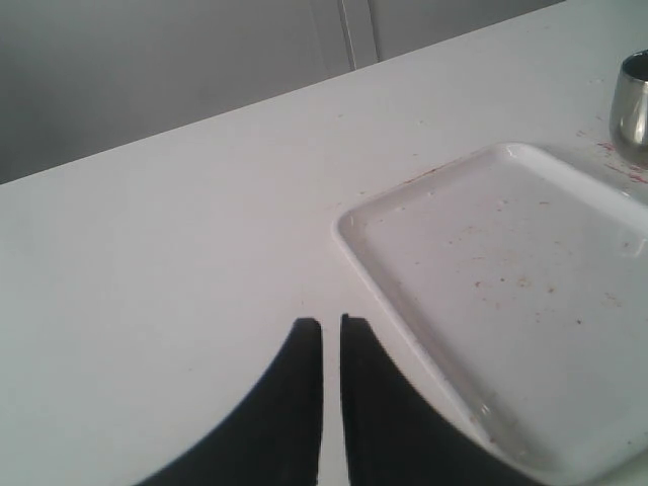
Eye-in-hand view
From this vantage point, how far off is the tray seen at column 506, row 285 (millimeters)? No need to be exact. approx. 394 millimeters
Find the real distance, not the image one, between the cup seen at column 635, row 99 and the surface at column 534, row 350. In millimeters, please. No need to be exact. approx. 233 millimeters
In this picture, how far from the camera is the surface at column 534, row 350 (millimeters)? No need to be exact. approx. 353 millimeters
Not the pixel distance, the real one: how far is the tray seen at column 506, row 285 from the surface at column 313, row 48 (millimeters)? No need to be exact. approx. 643 millimeters
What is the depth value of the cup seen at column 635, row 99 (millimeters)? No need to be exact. approx. 420 millimeters
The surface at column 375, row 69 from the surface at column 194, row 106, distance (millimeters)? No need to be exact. approx. 383 millimeters
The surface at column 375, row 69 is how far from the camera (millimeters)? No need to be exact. approx. 723 millimeters
